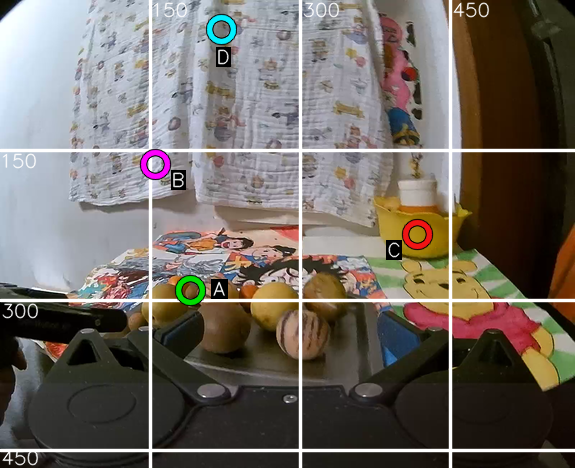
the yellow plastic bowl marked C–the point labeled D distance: 66.4 cm
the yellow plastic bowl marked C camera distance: 45.5 cm
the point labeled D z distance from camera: 49.3 cm
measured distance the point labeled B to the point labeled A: 45.5 cm
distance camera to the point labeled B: 62.2 cm
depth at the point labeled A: 33.7 cm
